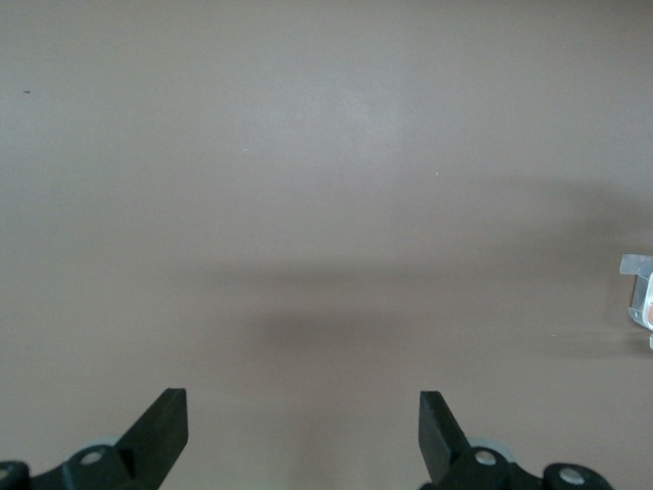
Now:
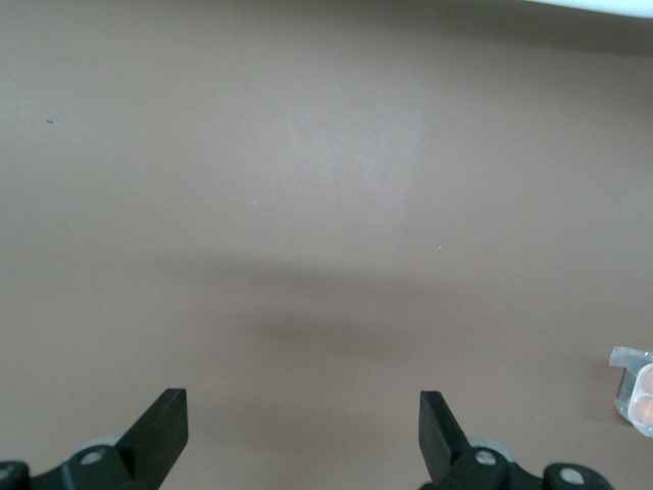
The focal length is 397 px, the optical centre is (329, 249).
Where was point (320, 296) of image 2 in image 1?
[323, 237]
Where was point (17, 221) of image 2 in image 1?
[11, 197]
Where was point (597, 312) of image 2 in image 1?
[603, 222]
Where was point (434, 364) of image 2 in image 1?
[443, 293]
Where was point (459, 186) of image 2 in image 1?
[450, 107]
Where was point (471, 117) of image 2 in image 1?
[456, 34]
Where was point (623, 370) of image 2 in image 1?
[635, 277]
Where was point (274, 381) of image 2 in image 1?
[287, 327]
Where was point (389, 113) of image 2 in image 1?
[370, 40]
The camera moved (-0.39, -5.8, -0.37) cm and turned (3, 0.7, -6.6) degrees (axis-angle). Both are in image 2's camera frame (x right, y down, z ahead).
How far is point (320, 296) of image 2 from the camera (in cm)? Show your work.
Same point in image 1: (323, 237)
Lens distortion: small
Corrected for the turn = (323, 237) rotated by (-3, -0.7, 6.6) degrees = (318, 257)
Shift in y = 257 - 296 = -39 px
Pixels from centre = 257 - 249 = 8 px
Depth = (focal length * move down - pixels from centre * move ahead) / shift = (397 * (-5.8) - 8 * (-0.37)) / (-39) = (-2302.6 - (-2.96)) / (-39) = -2299.64 / (-39) = 59.0 cm
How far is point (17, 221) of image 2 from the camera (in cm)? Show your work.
Same point in image 1: (11, 197)
Lens distortion: small
Corrected for the turn = (11, 197) rotated by (-3, -0.7, 6.6) degrees = (12, 181)
Shift in y = 181 - 221 = -40 px
Pixels from centre = 181 - 249 = -68 px
Depth = (focal length * move down - pixels from centre * move ahead) / shift = (397 * (-5.8) - (-68) * (-0.37)) / (-40) = (-2302.6 - 25.16) / (-40) = -2327.76 / (-40) = 58.2 cm
